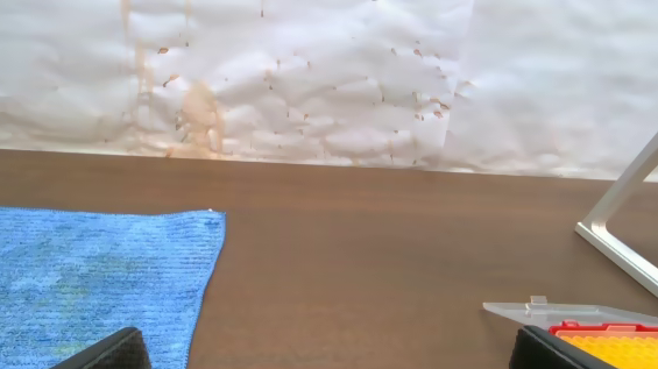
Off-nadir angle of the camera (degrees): 64
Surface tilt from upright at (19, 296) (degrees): 90
